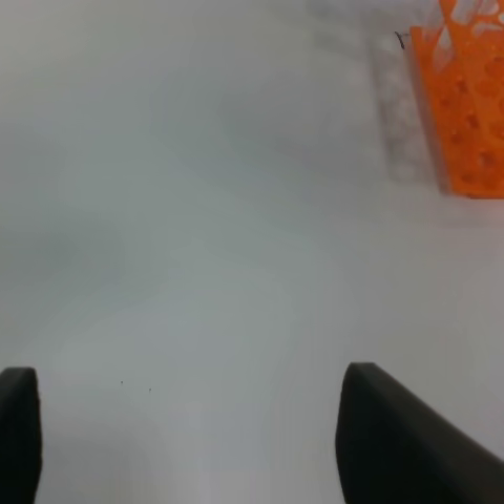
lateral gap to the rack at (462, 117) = Right by 203 millimeters
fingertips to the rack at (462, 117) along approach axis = 355 millimeters
